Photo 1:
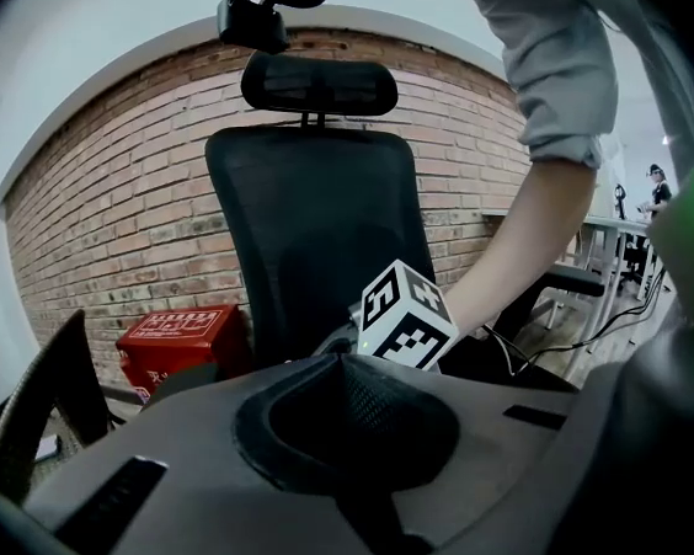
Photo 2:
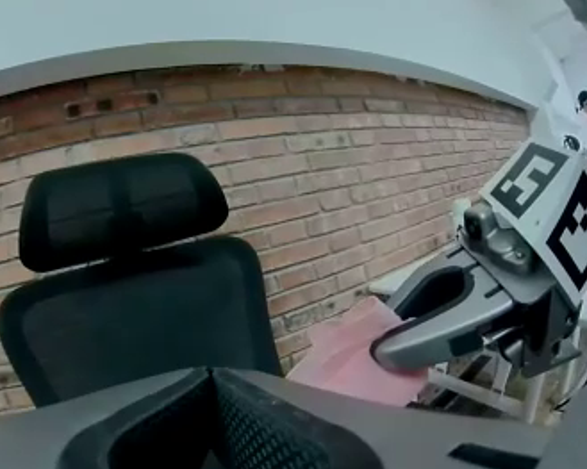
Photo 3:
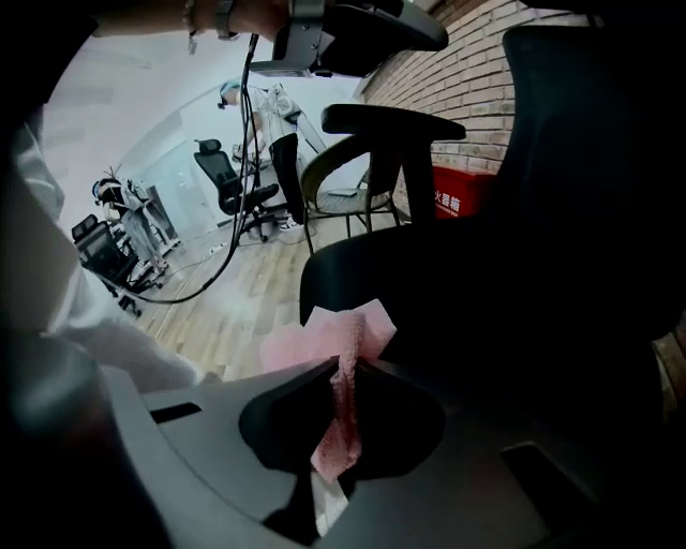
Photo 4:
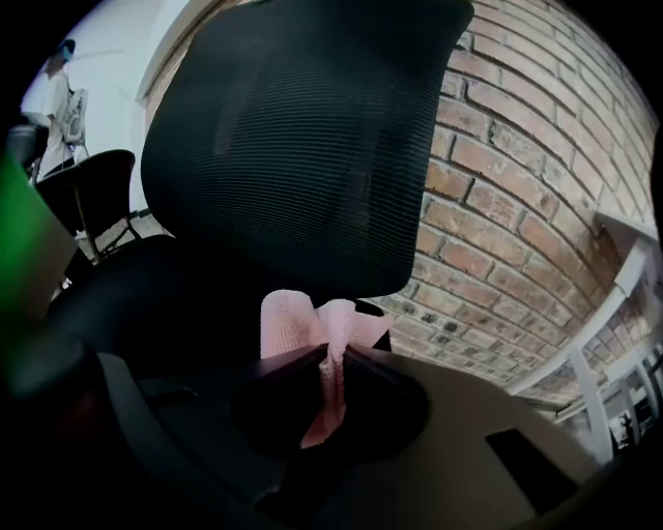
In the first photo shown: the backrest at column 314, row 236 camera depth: 395mm
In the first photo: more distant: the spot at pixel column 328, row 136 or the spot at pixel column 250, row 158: the spot at pixel column 328, row 136
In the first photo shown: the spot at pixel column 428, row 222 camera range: 667mm
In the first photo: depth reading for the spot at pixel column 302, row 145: 381mm
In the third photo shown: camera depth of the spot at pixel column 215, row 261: 1473mm
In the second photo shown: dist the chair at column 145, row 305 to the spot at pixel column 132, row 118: 498mm
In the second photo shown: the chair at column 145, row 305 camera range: 479mm
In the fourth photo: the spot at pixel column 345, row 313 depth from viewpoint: 120mm
